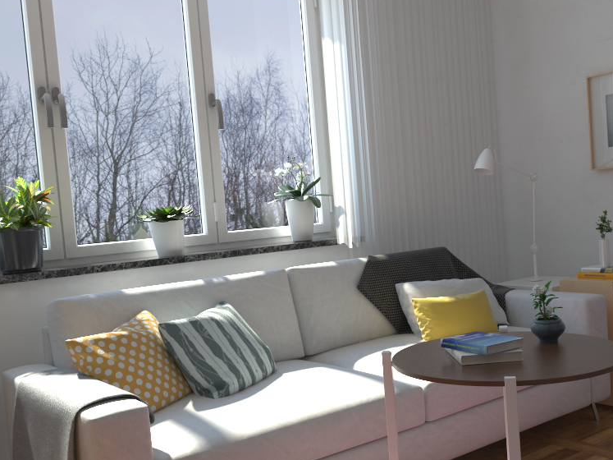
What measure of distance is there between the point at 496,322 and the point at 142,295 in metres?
1.59

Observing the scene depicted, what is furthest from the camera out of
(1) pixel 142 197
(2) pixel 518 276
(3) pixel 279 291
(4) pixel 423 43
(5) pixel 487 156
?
(2) pixel 518 276

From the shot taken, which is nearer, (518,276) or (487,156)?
(487,156)

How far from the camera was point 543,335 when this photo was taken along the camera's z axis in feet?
6.55

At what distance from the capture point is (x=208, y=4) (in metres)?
3.74

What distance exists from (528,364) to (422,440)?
0.95 m

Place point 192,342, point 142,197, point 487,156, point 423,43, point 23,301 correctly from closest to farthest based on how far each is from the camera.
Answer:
point 192,342 < point 23,301 < point 142,197 < point 487,156 < point 423,43

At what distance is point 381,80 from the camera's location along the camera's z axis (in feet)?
13.0

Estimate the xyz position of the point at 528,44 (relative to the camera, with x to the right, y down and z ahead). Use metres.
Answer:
(1.35, -1.12, 4.40)

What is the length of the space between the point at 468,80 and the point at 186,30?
5.67ft

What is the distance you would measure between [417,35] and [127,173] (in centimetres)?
180

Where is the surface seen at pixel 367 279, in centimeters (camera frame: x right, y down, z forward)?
(29, 24, 347)

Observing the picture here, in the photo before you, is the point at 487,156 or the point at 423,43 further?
the point at 423,43

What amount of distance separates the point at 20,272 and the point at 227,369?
3.19 feet

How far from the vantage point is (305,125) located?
13.3 feet

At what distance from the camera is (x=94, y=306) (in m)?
2.75

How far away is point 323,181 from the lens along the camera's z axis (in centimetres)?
408

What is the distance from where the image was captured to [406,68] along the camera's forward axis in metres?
4.05

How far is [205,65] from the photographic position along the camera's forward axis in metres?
3.67

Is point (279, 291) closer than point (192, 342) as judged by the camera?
No

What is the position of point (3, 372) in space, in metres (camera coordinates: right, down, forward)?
(-1.10, 0.52, 2.69)

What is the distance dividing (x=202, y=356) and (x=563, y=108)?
2.75m

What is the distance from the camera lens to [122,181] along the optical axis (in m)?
3.45
